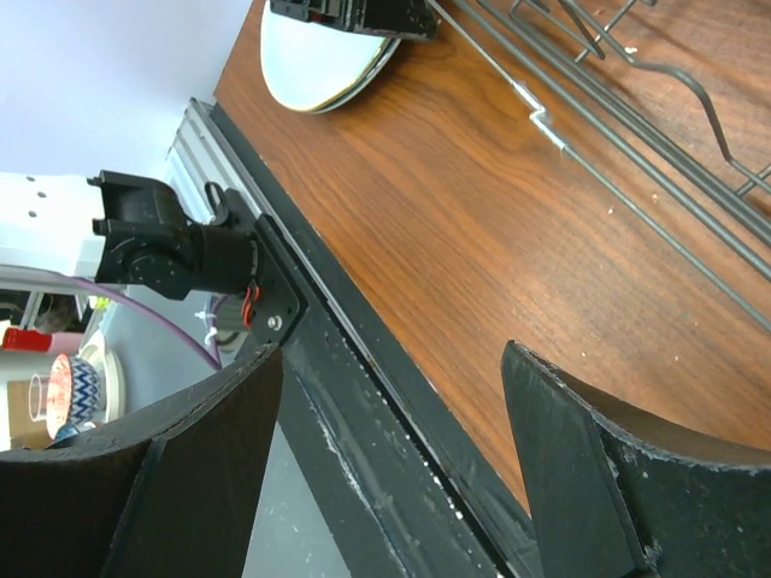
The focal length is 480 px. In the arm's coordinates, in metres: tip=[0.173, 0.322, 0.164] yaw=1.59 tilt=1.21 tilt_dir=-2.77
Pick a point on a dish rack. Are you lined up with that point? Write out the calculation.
Dish rack: pixel (580, 89)
Where the gripper would land, going straight down: (576, 369)
Gap right in the image ≈ 0.016 m
Gap up in the image ≈ 0.158 m
Image right, in the arm's axes = (cos(yaw), sin(yaw)) = (cos(1.59), sin(1.59)) = (-0.019, 1.000)
Image up, in the arm's axes = (-sin(yaw), cos(yaw)) = (-1.000, -0.019)
Move = gap right · image right + gap up · image up = 0.016 · (-0.019, 1.000) + 0.158 · (-1.000, -0.019) = (-0.158, 0.013) m
Target = tip + move = (0.173, 0.322) + (-0.158, 0.013) = (0.015, 0.335) m
Length of the move = √((-0.158)² + 0.013²) = 0.159 m
Lined up (within 0.02 m)? 0.159 ≥ 0.02, so no
